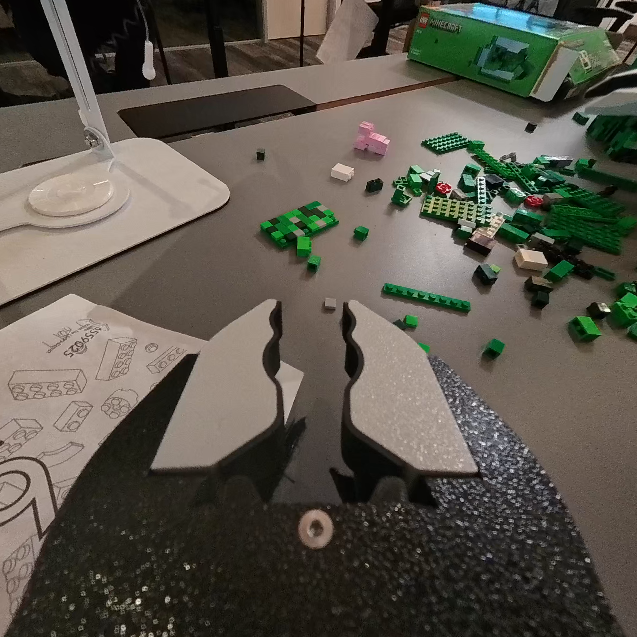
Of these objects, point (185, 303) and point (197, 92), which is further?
point (197, 92)

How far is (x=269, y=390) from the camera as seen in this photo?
8.0cm

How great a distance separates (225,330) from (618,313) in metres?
0.283

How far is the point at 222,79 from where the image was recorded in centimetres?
47.8

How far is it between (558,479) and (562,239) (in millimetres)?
222

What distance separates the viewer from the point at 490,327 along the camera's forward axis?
0.701 feet

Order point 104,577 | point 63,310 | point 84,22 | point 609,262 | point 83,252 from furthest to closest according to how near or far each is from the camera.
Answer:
1. point 84,22
2. point 609,262
3. point 83,252
4. point 63,310
5. point 104,577

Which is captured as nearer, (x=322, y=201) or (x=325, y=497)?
(x=325, y=497)

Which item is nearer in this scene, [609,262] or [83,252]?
[83,252]

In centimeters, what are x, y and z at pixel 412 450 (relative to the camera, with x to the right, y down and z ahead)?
(2.1, 3.0, 6.6)

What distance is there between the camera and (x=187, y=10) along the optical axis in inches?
139.29

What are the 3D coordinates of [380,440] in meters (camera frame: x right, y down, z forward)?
(0.014, 0.028, 0.068)

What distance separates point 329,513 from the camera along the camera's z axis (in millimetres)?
51

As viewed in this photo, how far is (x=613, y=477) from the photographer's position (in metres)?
0.158

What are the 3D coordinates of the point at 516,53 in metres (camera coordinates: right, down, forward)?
(0.330, -0.444, 0.512)

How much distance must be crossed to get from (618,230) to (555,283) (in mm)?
125

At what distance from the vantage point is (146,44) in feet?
0.756

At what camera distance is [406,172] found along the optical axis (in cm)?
34.2

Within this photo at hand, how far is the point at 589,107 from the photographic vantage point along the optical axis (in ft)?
0.985

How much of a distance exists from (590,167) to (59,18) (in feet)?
1.808

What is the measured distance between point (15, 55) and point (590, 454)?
4.259 m

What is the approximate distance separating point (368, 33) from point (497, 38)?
245.2 cm

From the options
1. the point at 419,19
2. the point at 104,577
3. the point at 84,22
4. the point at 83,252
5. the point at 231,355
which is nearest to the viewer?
the point at 104,577
